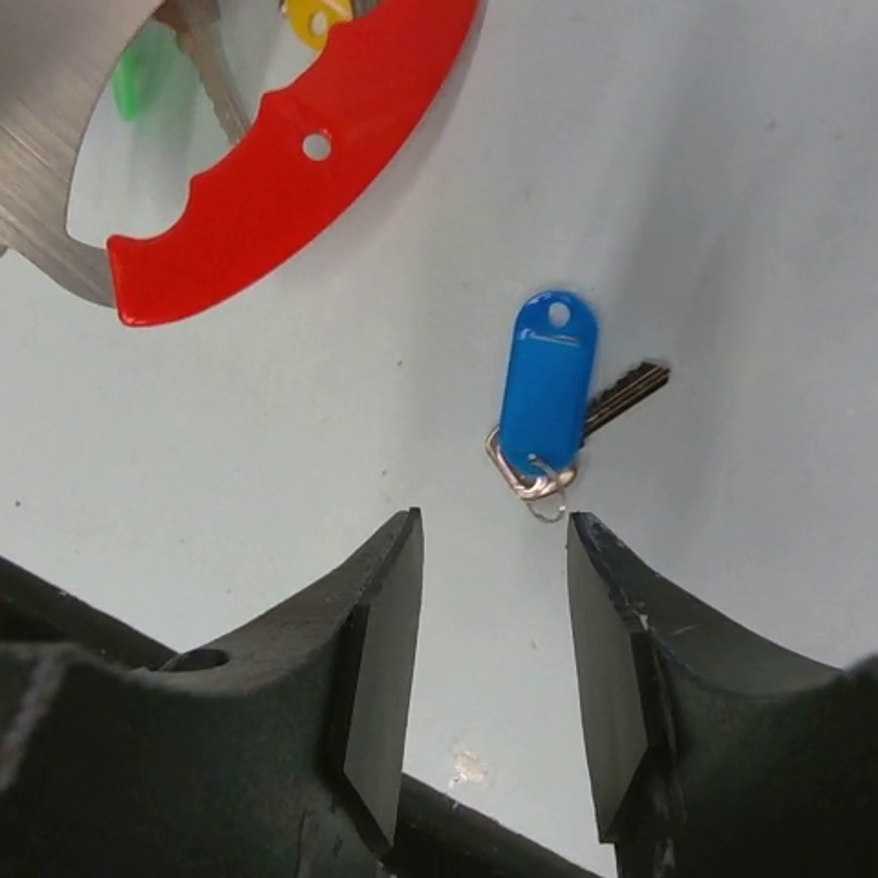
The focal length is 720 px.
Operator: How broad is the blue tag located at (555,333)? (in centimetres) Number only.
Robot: 2.1
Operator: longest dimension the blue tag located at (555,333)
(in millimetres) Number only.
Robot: 49
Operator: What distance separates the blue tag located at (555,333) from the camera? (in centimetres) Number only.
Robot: 18.4
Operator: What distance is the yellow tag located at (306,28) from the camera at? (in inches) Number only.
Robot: 7.2
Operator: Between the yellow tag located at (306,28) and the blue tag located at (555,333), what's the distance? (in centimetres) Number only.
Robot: 10.2
